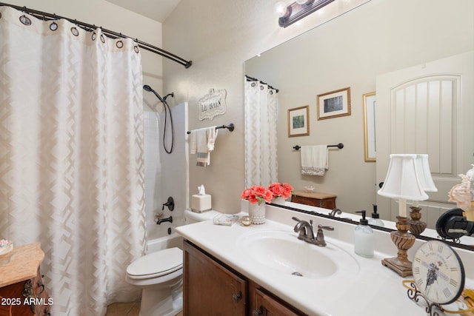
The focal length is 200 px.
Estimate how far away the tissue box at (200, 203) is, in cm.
172.2
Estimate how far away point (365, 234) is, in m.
0.833
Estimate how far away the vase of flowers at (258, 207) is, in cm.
126.3
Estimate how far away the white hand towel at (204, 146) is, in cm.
174.8
